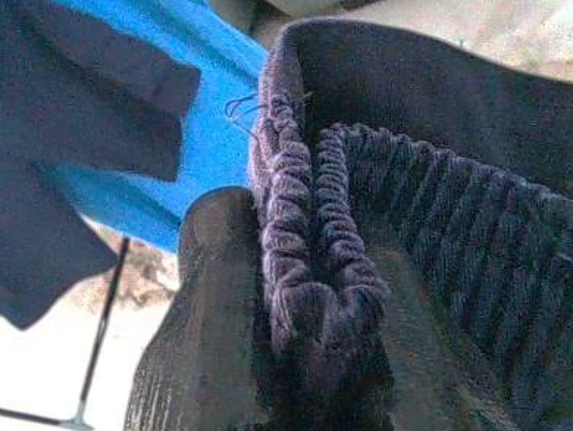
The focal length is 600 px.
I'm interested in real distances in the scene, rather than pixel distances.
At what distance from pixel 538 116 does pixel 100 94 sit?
1.960 ft

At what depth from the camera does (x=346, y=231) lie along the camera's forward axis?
68 mm

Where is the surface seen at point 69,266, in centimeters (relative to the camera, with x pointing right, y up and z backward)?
(-28.4, -6.7, -77.1)

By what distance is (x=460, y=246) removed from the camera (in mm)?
94

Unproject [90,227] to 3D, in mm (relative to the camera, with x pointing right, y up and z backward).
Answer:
(-254, -15, -760)

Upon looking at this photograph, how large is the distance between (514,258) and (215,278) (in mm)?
52

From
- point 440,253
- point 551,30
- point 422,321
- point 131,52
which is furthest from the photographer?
point 551,30

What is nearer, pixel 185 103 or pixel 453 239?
pixel 453 239

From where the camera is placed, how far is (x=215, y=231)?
0.231 ft

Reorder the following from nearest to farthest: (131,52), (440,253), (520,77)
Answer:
(440,253)
(520,77)
(131,52)

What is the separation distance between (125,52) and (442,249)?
0.63 meters

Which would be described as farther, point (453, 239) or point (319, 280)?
point (453, 239)

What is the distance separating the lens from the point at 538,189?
93 millimetres

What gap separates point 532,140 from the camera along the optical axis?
133 millimetres

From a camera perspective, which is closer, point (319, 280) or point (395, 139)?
point (319, 280)

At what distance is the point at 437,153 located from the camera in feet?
0.31

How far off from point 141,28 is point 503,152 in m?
0.67

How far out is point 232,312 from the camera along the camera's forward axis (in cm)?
5.9

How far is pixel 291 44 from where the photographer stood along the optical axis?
9.6cm

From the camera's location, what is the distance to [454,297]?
0.09 m

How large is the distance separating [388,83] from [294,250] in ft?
0.19

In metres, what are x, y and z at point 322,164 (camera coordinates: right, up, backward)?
(0.005, 0.007, -0.081)
